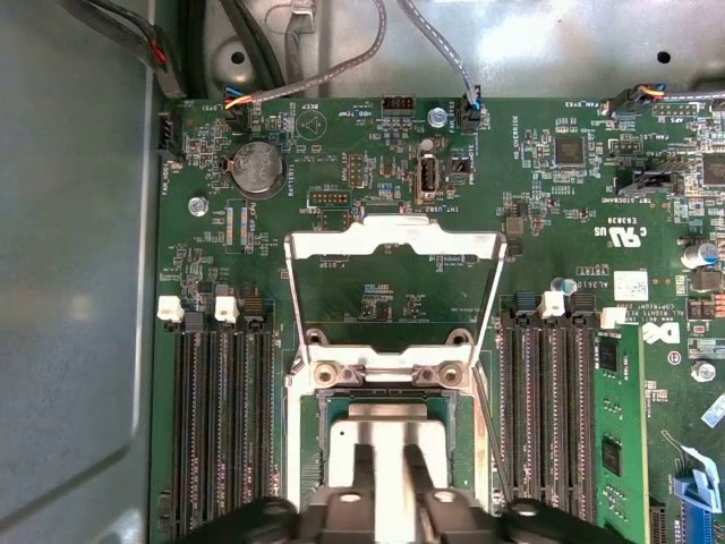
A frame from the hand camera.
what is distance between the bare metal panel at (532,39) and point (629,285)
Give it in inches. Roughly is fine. 4
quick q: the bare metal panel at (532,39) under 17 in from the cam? Yes
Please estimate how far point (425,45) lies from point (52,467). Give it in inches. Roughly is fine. 8
